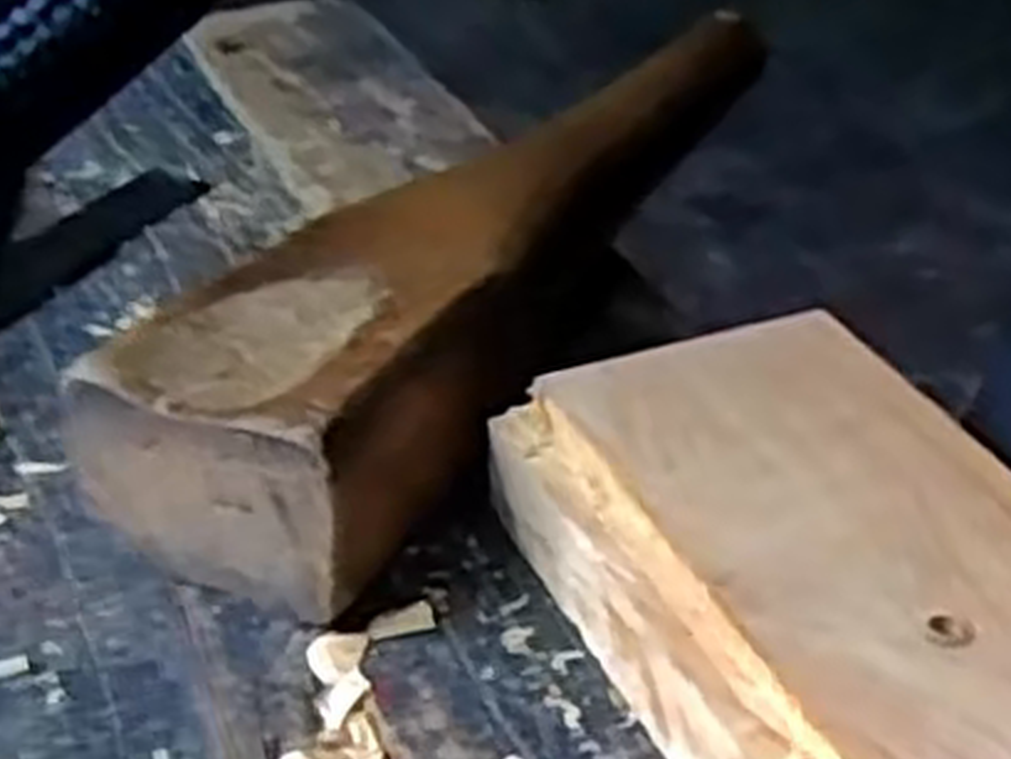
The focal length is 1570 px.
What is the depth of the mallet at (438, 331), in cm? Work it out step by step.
Edges: (67, 455), (765, 48)
Actual span ~ 20.6 cm
Apparent span = sqrt((765 - 67)**2 + (455 - 48)**2) = 808 px
Distance = focal length * actual span / apparent span = 1570 * 20.6 / 808 = 40.0 cm
